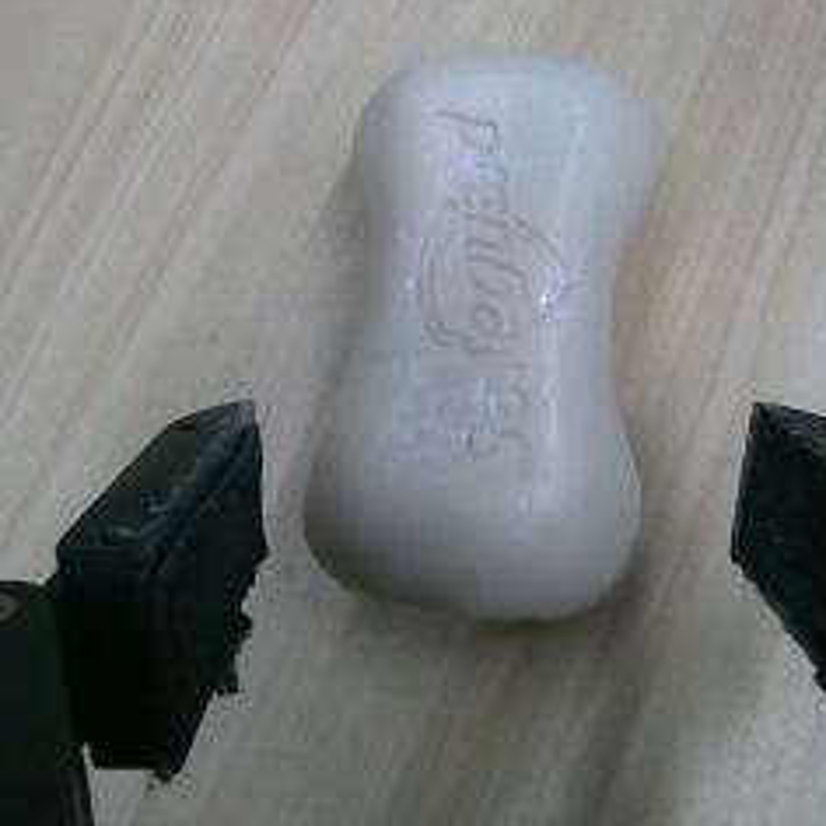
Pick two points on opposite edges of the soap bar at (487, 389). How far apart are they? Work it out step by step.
Actual size ≈ 8.8 cm
Edge pixels: (458, 609), (533, 57)
Size in pixels = √((533 − 458)² + (609 − 57)²) = 557 px
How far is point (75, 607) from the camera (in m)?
0.068
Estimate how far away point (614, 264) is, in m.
0.120
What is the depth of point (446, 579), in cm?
10.8
